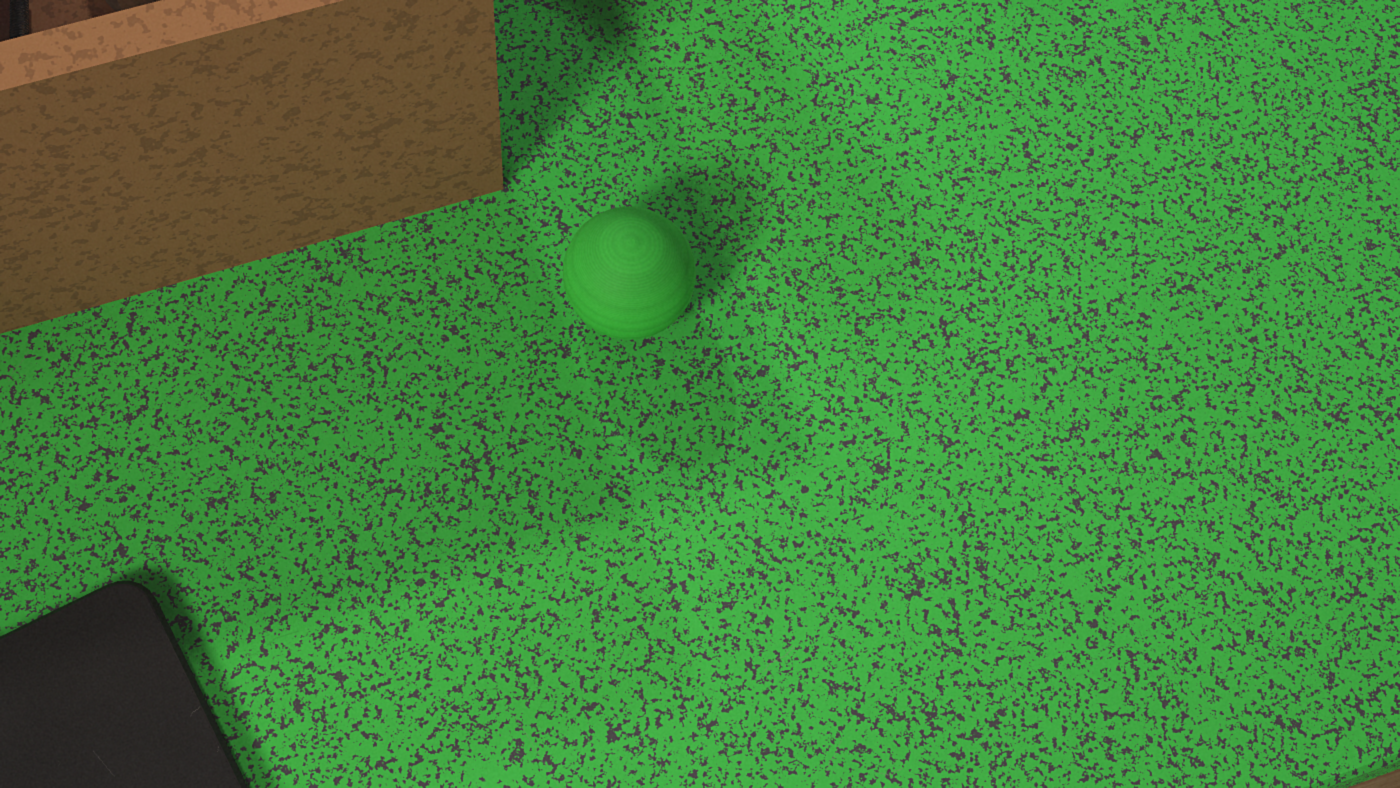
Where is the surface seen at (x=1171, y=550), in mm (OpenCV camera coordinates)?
(140, 47, 592)

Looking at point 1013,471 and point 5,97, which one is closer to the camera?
point 5,97

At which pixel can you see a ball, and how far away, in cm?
(629,273), 57.5 cm

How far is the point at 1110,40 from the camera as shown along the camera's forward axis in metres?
0.66

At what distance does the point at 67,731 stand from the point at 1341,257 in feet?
1.35

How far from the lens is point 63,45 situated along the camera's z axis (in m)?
0.50

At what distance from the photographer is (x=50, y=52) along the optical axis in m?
0.50

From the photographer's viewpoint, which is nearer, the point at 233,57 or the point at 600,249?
the point at 233,57

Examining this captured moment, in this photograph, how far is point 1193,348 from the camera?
0.62 metres

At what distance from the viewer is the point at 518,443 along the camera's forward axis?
1.942ft

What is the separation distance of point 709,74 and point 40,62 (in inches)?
8.95

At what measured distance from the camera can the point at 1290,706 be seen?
0.57m

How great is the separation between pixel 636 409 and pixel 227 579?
12.9cm

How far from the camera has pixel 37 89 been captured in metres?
0.50

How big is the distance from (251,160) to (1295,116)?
13.30 inches

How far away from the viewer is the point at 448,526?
1.903 ft

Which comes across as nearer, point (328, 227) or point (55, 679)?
point (55, 679)

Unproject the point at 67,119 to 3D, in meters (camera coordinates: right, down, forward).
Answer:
(-0.163, -0.071, 0.512)
